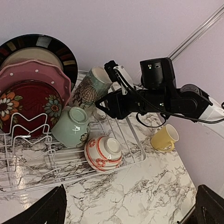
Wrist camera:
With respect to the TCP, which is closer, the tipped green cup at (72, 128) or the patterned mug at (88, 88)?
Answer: That's the tipped green cup.
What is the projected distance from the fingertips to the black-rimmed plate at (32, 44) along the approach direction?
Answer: Around 21.7 centimetres to go.
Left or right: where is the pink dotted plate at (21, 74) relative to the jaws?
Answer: Easy: left.
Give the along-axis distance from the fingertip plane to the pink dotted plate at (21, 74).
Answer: 18.8 centimetres or so.
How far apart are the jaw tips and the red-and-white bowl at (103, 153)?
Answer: Close to 29.8 centimetres.
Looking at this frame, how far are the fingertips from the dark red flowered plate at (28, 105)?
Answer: Estimated at 30.6 centimetres.
